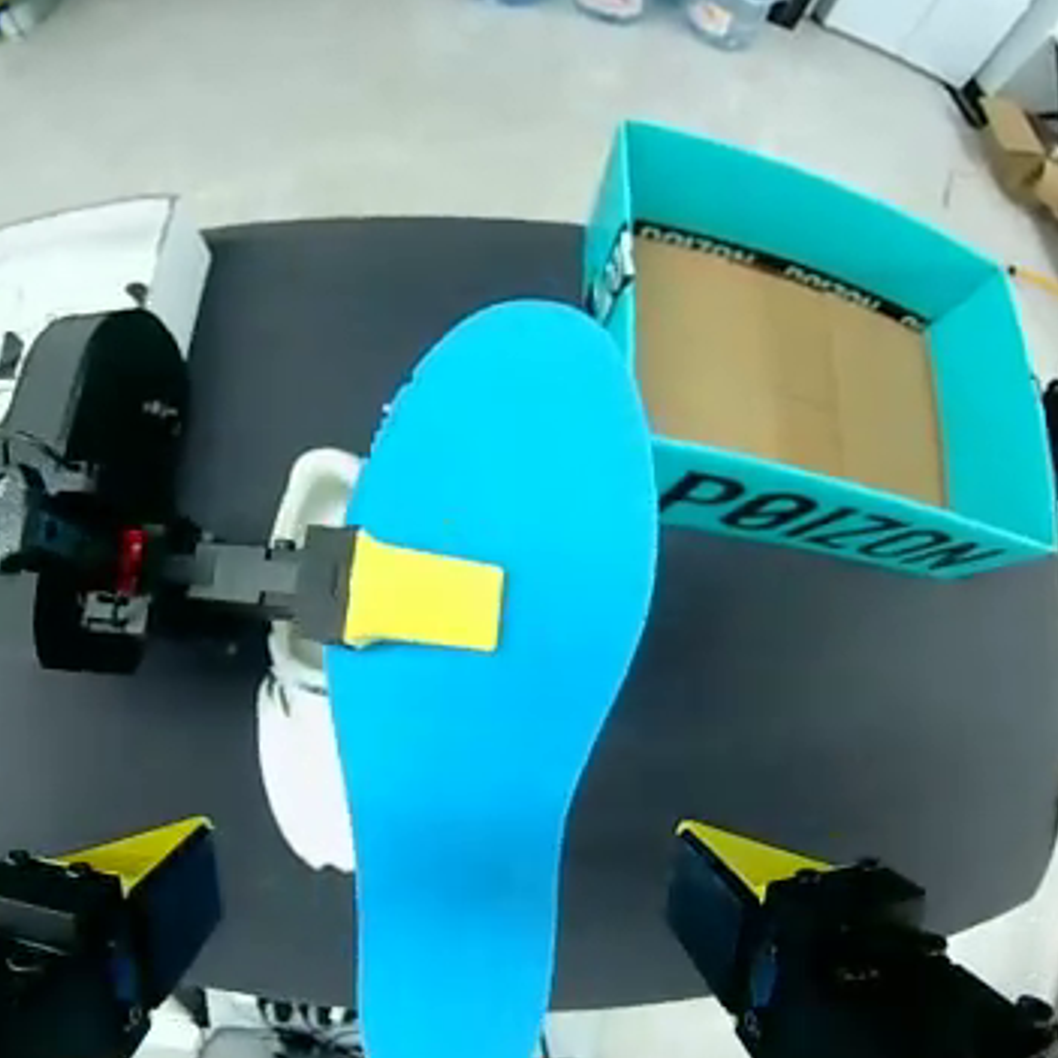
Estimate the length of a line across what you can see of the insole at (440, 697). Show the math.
Physical size: about 7.4 cm
Edges: (329, 681), (604, 721)
Size in pixels = sqrt((604 - 329)^2 + (721 - 681)^2) = 278 px
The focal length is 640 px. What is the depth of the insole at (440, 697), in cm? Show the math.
Depth = focal length * physical size / size in pixels = 640 * 7.4 / 278 = 17.0 cm
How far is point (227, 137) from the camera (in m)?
1.400
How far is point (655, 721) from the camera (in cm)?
48.2
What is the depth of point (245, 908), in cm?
46.7
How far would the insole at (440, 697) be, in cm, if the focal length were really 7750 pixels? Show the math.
Depth = focal length * physical size / size in pixels = 7750 * 7.4 / 278 = 206.3 cm
